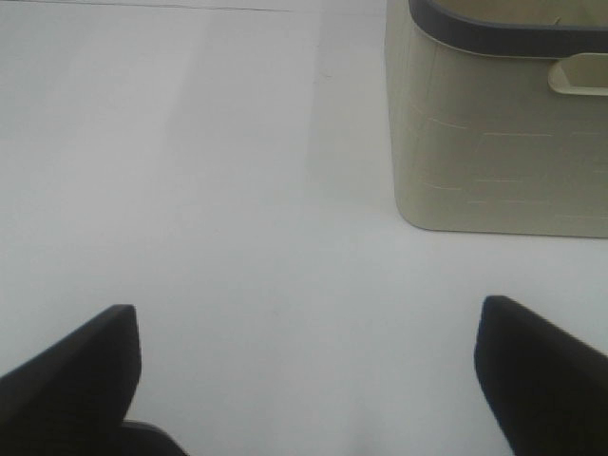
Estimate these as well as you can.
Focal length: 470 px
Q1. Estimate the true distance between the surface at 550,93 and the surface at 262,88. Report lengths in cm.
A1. 33.6 centimeters

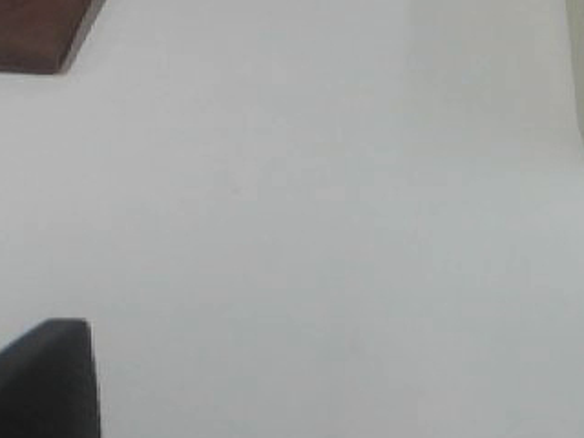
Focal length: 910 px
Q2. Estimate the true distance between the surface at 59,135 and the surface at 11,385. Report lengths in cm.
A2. 37.7 centimeters

